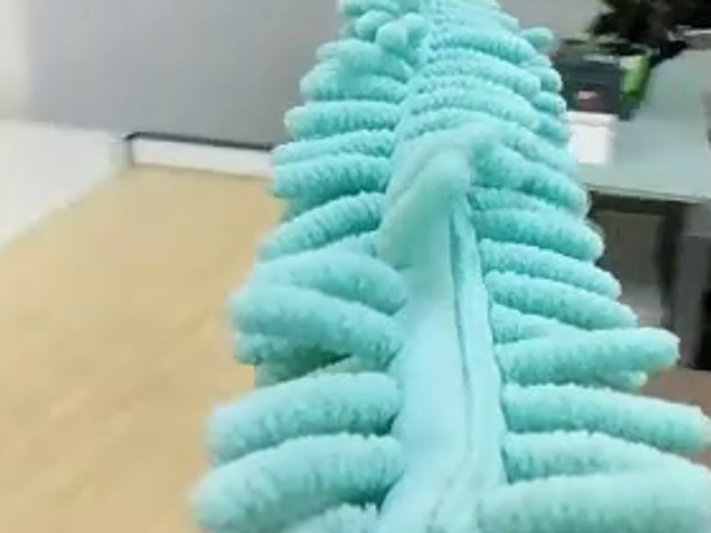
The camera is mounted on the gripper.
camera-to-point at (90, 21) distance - 208 centimetres
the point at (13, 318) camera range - 41 centimetres
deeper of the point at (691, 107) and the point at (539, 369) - the point at (691, 107)
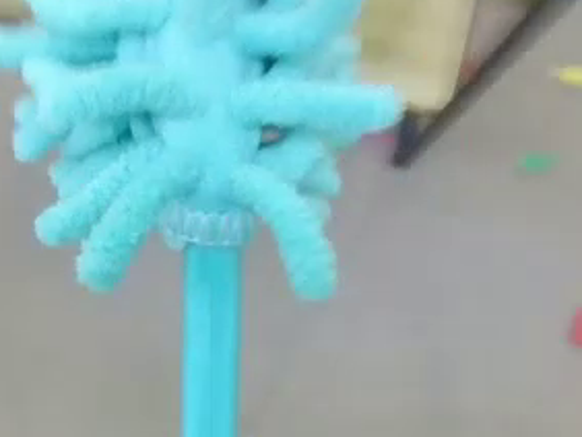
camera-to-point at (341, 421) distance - 56 centimetres
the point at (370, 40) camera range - 42 centimetres
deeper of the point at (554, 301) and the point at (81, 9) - the point at (554, 301)
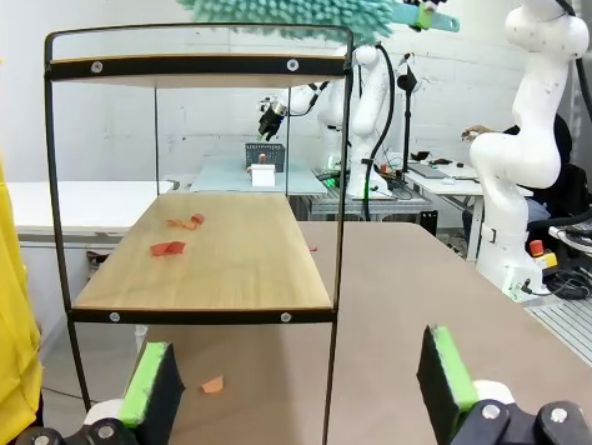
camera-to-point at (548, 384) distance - 48 centimetres
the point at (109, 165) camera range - 340 centimetres
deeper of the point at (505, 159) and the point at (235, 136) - the point at (235, 136)
